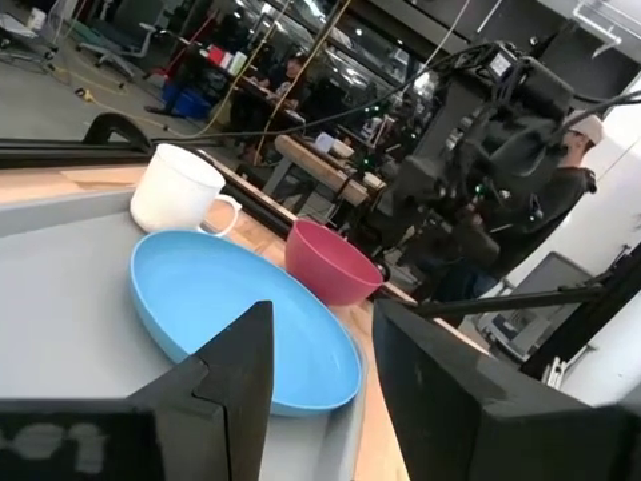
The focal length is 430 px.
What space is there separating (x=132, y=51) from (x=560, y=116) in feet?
15.429

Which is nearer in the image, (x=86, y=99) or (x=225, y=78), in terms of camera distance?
(x=86, y=99)

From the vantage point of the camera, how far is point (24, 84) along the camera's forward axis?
9.160 ft

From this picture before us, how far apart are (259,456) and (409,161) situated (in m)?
0.533

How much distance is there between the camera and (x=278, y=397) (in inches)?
14.23

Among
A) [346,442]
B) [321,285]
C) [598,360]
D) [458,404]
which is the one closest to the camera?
[458,404]

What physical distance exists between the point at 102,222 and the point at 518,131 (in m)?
0.453

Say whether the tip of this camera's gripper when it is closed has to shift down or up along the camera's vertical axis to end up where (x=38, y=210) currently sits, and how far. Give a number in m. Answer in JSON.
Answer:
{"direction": "up", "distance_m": 0.047}

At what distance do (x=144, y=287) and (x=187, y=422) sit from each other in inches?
14.61

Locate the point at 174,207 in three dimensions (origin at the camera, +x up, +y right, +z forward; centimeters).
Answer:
(3.6, -16.1, 46.3)

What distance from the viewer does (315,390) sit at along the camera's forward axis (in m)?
0.397

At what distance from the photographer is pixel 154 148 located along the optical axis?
707mm

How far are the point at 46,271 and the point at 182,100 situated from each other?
4.319 m

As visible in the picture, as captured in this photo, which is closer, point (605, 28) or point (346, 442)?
point (346, 442)

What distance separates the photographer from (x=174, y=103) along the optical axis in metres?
4.235

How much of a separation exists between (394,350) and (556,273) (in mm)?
2269

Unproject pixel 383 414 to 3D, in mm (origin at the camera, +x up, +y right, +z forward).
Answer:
(-184, 66, 460)

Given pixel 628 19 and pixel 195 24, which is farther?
pixel 195 24

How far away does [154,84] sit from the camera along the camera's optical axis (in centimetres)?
432.1

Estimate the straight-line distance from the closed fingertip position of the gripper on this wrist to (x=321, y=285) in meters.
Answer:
0.461

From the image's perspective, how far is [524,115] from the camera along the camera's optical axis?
0.480 metres

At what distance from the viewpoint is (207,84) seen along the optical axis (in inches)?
164.55

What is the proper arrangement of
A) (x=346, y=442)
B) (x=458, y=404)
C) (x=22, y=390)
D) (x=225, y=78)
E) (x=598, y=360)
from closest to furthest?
(x=458, y=404) < (x=22, y=390) < (x=346, y=442) < (x=598, y=360) < (x=225, y=78)

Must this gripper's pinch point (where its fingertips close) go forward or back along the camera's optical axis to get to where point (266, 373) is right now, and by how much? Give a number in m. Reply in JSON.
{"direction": "back", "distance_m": 0.025}

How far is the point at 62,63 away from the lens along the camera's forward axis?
11.902ft

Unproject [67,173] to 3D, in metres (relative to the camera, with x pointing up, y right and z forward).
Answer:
(0.083, -0.312, 0.510)

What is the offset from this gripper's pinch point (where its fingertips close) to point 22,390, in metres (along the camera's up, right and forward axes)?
(-0.066, -0.174, 0.124)
